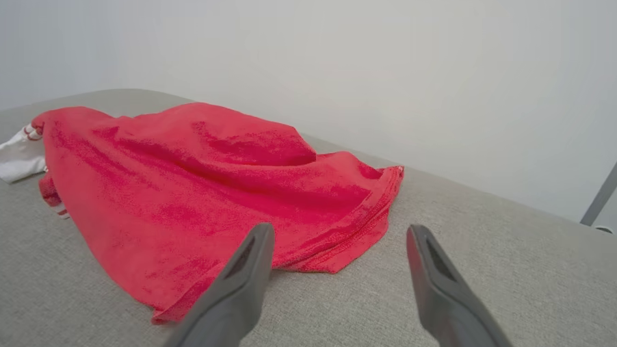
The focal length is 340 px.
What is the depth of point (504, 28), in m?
0.510
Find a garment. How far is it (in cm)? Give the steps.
Position in the image: (165, 180)
Edge pixels: (70, 216), (389, 204)
Apparent size = √((389 - 70)² + (216 - 204)²) = 319 px
Actual size ≈ 25.2 cm
Distance from the camera = focal length × actual size / apparent size = 340 × 25.2 / 319 = 26.9 cm
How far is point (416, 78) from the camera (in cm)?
60.2
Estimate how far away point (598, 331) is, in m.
0.245
